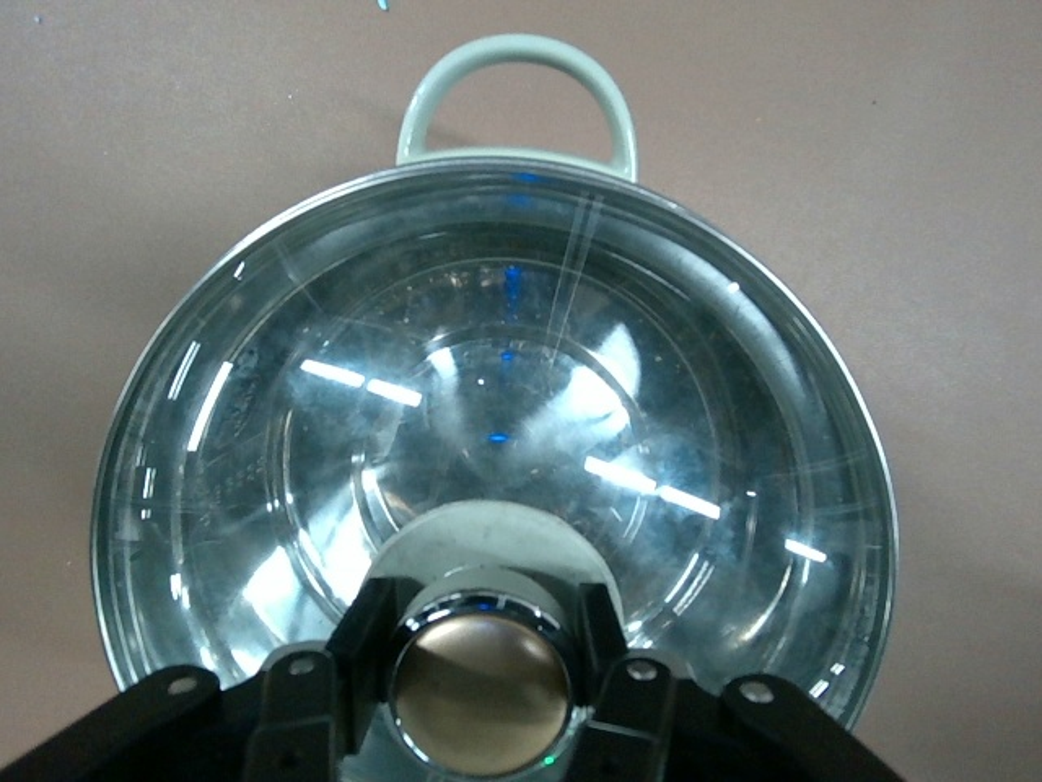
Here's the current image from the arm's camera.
Question: More than 2 centimeters wide: is that true of the tan knob? Yes or no?
Answer: Yes

Question: Of the lid and the tan knob, which lies nearer to the camera?
Answer: The tan knob

Question: Along the viewing direction, how far away is the loop handle?
Answer: Roughly 29.2 centimeters

